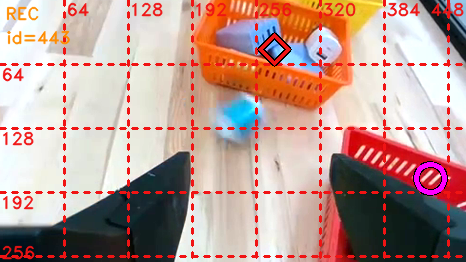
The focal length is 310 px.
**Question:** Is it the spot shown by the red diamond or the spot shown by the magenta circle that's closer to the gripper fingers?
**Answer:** That's the spot shown by the magenta circle.

